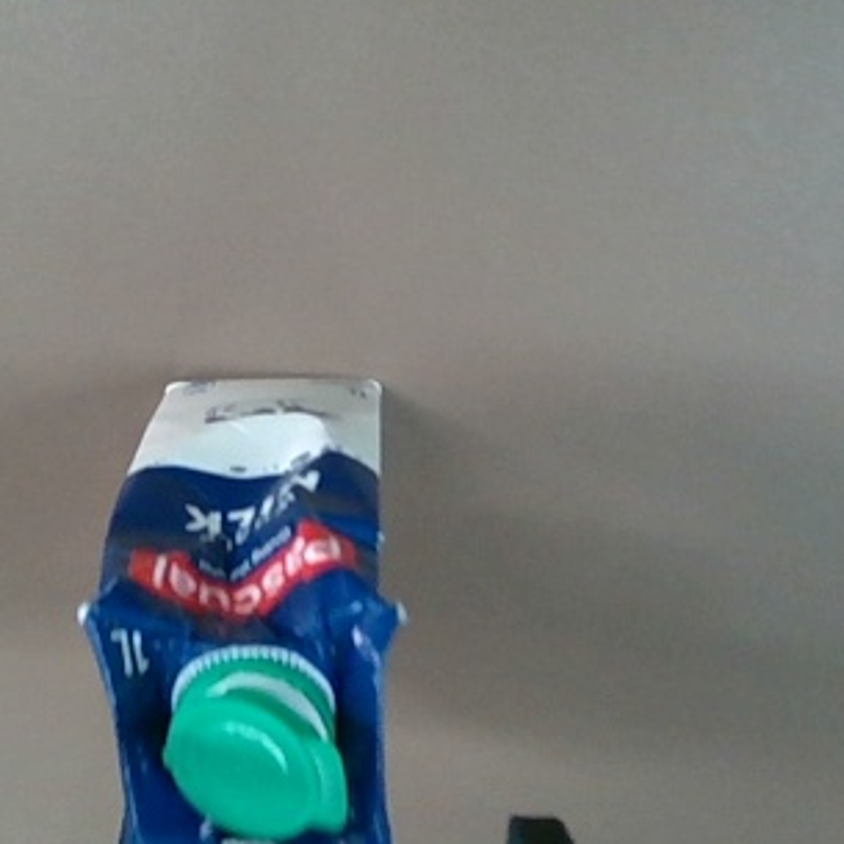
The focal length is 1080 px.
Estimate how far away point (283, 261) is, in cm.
36.5
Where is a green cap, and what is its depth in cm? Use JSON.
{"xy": [250, 754], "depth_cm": 19.2}
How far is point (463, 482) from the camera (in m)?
0.385
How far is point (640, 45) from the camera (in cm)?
34.0
